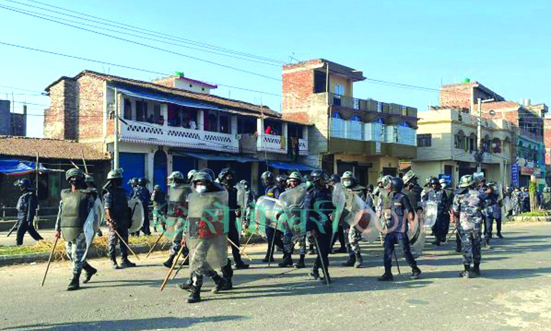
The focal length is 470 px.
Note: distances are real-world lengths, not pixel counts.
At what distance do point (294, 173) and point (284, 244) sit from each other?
5.41 feet

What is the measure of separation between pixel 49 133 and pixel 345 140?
1974 centimetres

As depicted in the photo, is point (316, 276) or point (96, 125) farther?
point (96, 125)

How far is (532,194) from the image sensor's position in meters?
29.8

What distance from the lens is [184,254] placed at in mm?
9742

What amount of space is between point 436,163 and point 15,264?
1502 inches

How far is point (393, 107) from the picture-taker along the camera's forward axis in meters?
38.5

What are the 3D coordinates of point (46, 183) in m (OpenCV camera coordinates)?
(-11.25, 0.87, 23.33)

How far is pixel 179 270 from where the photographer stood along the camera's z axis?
8.67 metres

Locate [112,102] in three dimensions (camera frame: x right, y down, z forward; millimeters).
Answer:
(-8727, -3381, 25375)

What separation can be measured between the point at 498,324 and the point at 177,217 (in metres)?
5.72

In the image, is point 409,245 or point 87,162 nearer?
point 409,245

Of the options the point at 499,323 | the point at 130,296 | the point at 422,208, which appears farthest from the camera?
the point at 422,208

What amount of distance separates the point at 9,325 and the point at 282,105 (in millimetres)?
33211

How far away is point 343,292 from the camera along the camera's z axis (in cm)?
704

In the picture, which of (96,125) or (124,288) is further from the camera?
(96,125)

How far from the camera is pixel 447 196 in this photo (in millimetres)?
13586

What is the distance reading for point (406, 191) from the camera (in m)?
10.9

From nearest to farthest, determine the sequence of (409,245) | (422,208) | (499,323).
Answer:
(499,323)
(409,245)
(422,208)

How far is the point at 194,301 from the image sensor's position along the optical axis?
633 cm

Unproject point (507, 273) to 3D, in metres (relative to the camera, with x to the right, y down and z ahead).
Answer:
(4.21, 1.97, 8.62)

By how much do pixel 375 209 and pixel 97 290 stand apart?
699 cm

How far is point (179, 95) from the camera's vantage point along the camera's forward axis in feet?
89.0
